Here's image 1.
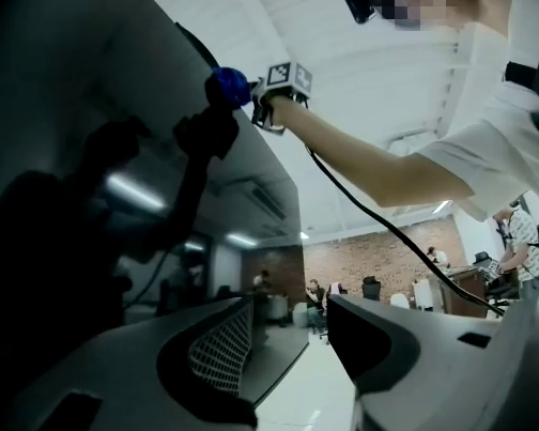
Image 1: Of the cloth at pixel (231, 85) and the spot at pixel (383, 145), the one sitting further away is the spot at pixel (383, 145).
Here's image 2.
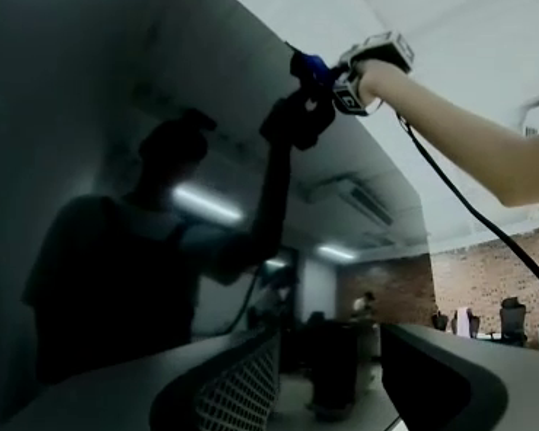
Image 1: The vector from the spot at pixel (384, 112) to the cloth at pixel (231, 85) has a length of 198.7 centimeters.
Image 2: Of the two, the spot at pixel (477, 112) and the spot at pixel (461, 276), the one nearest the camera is the spot at pixel (477, 112).
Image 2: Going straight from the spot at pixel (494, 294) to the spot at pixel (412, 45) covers 435.5 centimeters.
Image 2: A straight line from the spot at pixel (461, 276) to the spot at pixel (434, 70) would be 402.8 centimeters long.
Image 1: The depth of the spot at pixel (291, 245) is 59.7 centimeters.
